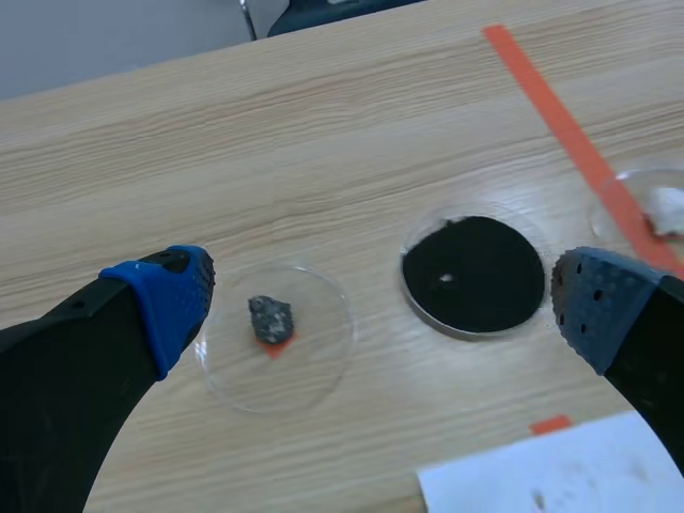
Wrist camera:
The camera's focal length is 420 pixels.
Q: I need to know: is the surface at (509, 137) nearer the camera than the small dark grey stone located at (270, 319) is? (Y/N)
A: N
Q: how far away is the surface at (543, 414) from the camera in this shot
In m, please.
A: 0.215m
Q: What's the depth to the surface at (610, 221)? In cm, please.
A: 26.6cm
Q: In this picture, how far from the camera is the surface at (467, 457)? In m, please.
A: 0.208m
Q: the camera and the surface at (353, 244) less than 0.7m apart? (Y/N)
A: Y
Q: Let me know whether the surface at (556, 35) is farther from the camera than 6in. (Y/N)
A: Y
